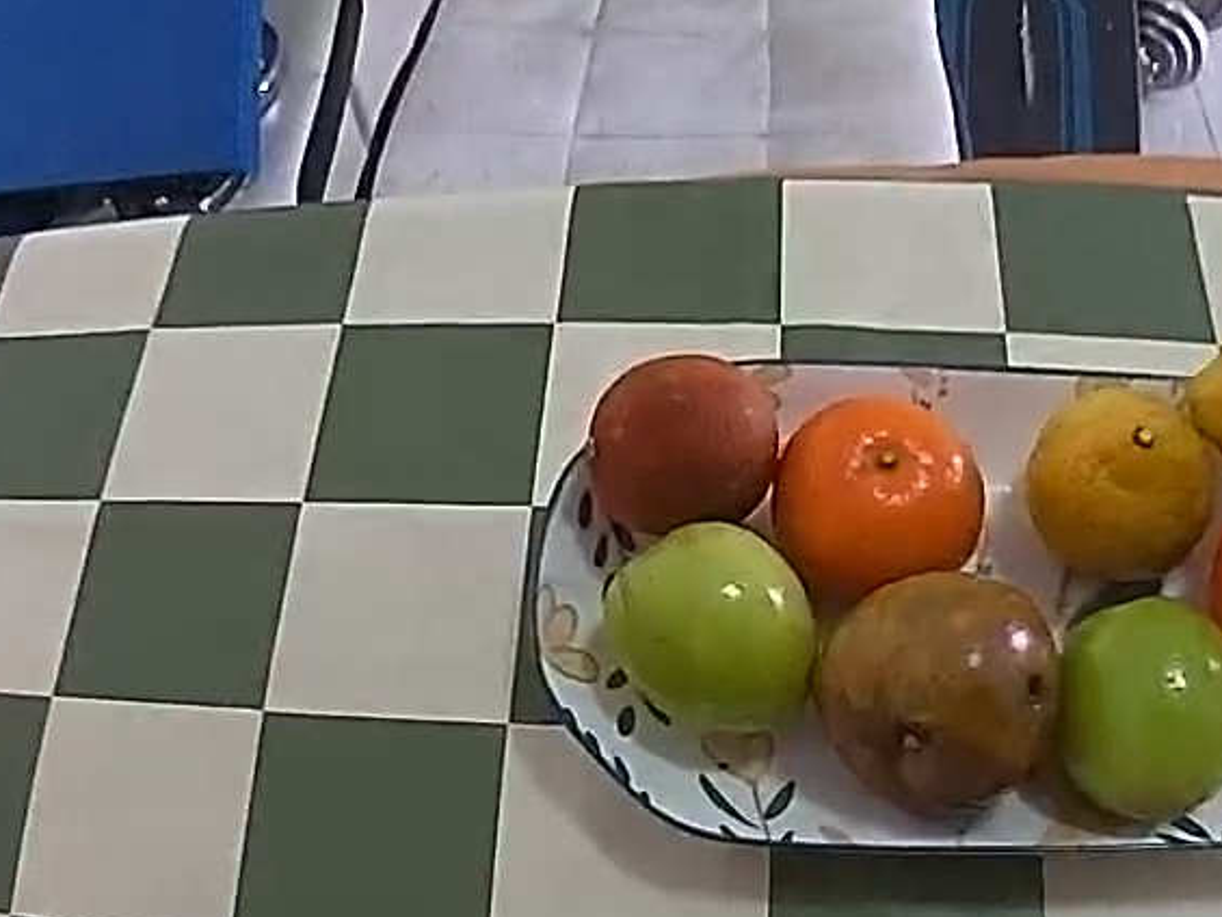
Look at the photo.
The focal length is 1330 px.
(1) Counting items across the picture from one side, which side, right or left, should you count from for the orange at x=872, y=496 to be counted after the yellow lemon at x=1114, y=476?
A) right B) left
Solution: A
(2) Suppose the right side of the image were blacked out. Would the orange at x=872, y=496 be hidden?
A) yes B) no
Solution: A
